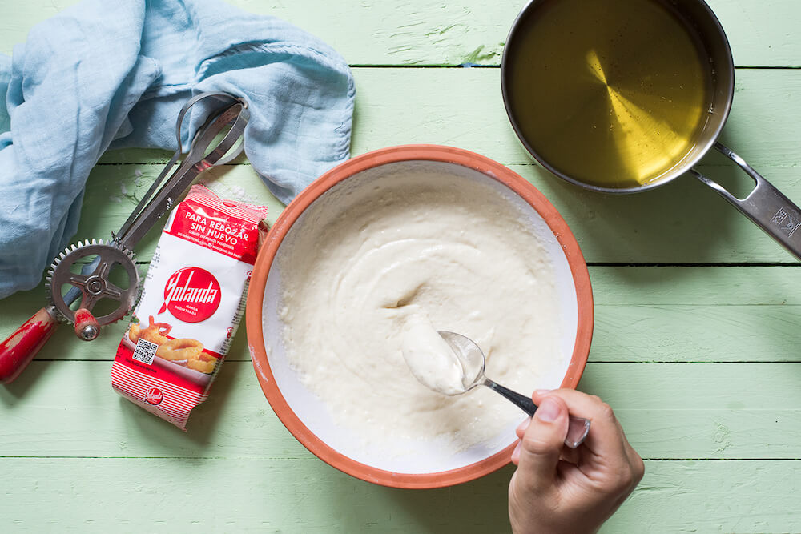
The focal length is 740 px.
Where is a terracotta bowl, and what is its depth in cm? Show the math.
Pixel: (313, 409)
Opposite edges: (296, 435), (537, 190)
Span in the image = sqrt((537 - 296)^2 + (435 - 190)^2) = 344 px
Physical span: about 25.8 cm
Distance from the camera = focal length * physical span / span in the image = 740 * 25.8 / 344 = 55.5 cm
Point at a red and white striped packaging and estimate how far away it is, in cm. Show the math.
Pixel: (188, 305)
Opposite edges: (150, 411), (227, 202)
Span in the image = sqrt((227 - 150)^2 + (411 - 202)^2) = 223 px
Physical span: about 18.1 cm
Distance from the camera = focal length * physical span / span in the image = 740 * 18.1 / 223 = 60.1 cm
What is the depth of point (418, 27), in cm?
63.9
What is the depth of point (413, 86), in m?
0.638
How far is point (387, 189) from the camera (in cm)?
60.6
